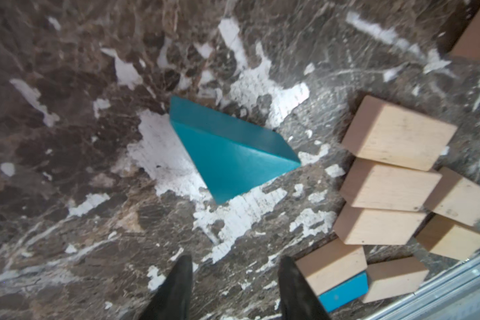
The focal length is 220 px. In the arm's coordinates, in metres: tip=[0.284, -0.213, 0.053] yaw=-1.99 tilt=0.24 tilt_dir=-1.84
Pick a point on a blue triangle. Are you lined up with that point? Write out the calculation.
Blue triangle: pixel (227, 153)
Going straight down, the gripper lands at: (219, 202)
Gap right in the image ≈ -0.001 m
Gap up in the image ≈ 0.047 m
Image right, in the arm's axes = (cos(yaw), sin(yaw)) = (cos(-1.99), sin(-1.99)) = (-0.407, -0.913)
Image up, in the arm's axes = (-sin(yaw), cos(yaw)) = (0.913, -0.407)
Move = gap right * image right + gap up * image up = -0.001 * (-0.407, -0.913) + 0.047 * (0.913, -0.407) = (0.043, -0.018) m
Target = tip + move = (0.284, -0.213) + (0.043, -0.018) = (0.327, -0.231) m
Distance to move = sqrt(0.043^2 + (-0.018)^2) = 0.047 m
Lined up (within 0.02 m)? 0.047 >= 0.02, so no
